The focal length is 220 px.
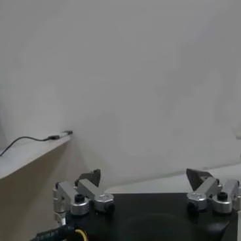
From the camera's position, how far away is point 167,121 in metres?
0.675

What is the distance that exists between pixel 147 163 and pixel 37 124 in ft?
1.337

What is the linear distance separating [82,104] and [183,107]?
328 mm

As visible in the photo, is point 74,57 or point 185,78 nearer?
point 185,78

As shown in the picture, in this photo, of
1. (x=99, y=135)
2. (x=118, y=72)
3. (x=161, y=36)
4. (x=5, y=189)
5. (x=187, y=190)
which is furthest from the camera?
(x=5, y=189)

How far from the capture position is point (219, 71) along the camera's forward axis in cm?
61.7

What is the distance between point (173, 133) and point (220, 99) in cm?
17.8

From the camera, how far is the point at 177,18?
0.618 meters

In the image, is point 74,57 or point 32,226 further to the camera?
point 32,226

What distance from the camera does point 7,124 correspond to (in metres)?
0.800

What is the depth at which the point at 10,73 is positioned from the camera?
2.502 feet

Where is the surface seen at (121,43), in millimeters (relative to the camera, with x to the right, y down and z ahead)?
(6, -239, 665)

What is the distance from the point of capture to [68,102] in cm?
73.5

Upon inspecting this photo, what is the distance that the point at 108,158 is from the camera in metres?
0.739

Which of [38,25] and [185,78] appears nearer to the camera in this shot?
[185,78]

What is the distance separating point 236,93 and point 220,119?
0.086 meters

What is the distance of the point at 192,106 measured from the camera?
0.650 m

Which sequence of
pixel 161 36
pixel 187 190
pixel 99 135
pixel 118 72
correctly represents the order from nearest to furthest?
pixel 187 190 < pixel 161 36 < pixel 118 72 < pixel 99 135

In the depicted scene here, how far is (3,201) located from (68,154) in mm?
353

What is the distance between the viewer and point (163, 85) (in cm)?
65.9

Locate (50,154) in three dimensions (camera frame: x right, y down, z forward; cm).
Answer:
(-24.9, 12.0, 78.0)

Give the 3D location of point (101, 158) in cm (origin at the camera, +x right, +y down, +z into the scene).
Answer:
(-6.5, 12.9, 74.4)

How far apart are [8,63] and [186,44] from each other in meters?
0.597
